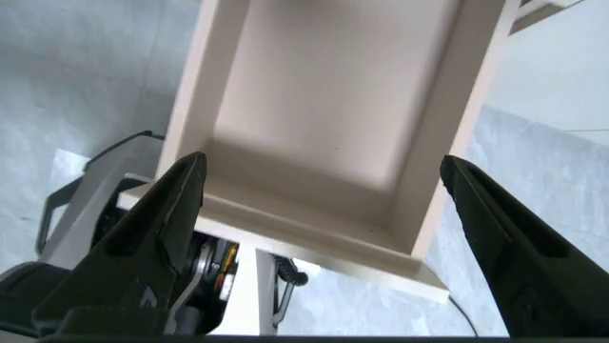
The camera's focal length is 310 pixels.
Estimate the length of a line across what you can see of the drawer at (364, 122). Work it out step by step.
Actual span ≈ 34.0 cm
Edges: (182, 79), (464, 147)
Span in the image = √((464 − 182)² + (147 − 79)²) = 290 px
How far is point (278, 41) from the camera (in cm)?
47.9
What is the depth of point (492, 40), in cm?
35.0
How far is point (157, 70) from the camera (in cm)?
83.4
